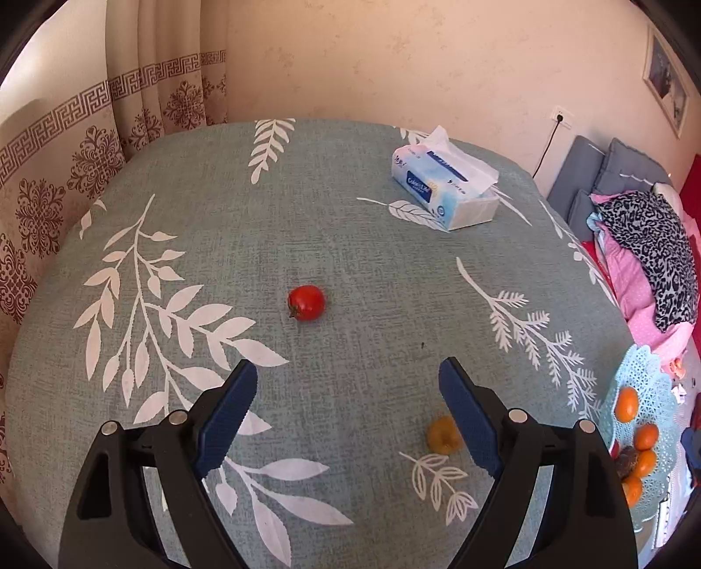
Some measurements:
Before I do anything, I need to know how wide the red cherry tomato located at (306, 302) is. 1.1 inches
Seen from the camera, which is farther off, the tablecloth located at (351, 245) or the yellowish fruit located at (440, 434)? The tablecloth
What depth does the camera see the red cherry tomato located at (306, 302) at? 7.6 inches
